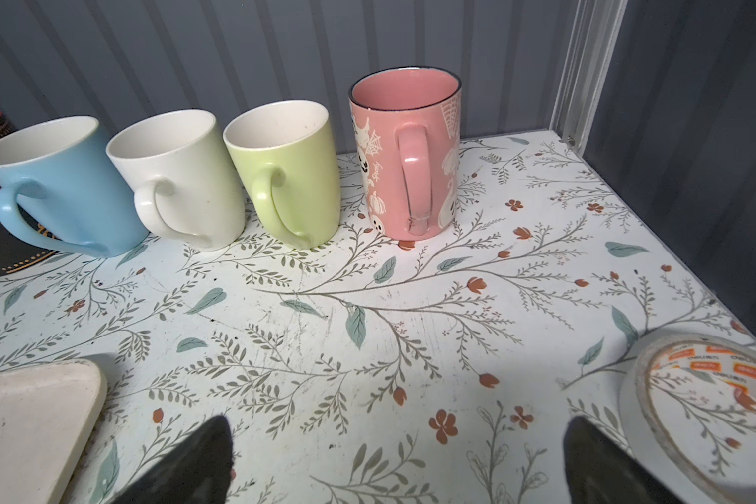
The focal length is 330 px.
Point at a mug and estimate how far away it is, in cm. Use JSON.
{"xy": [264, 156], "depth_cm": 23.3}
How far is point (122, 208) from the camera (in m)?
0.304
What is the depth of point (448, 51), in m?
0.395
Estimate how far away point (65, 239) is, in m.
0.286
